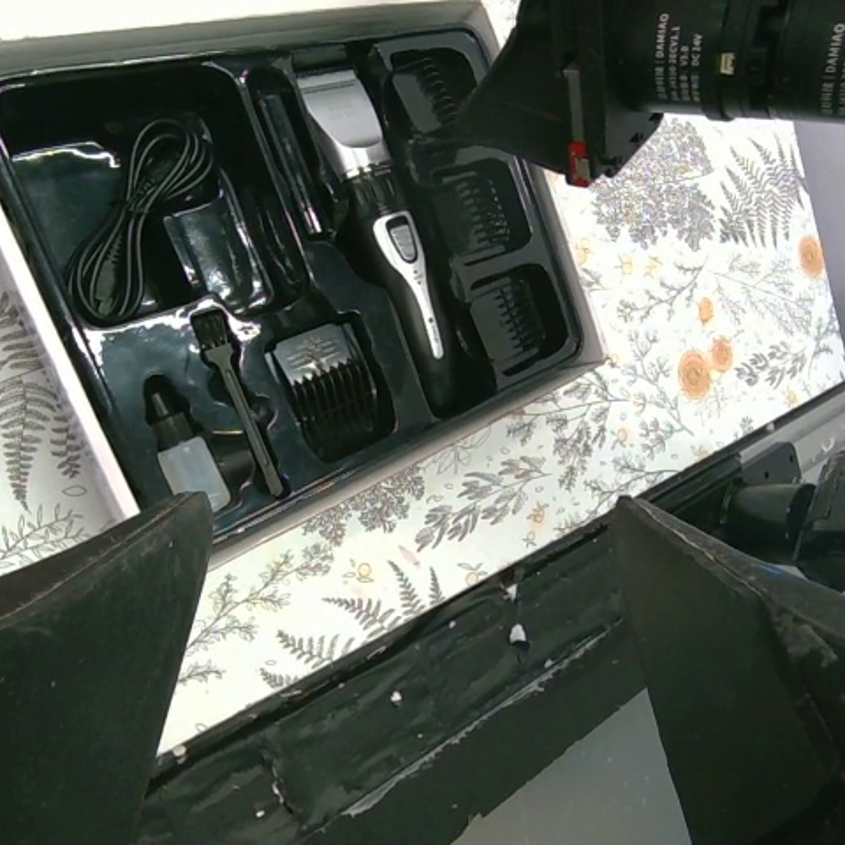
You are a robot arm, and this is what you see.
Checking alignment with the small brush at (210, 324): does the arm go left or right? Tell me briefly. Left, I think.
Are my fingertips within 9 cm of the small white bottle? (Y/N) N
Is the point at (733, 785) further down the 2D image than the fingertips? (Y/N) Y.
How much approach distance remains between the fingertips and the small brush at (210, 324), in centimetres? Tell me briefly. Around 13.7 cm to go.
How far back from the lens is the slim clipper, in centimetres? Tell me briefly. About 34.0 cm.
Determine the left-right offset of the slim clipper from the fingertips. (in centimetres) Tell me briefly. Should be 1.5 cm to the left.
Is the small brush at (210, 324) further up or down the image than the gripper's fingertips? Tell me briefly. The small brush at (210, 324) is further up in the image.
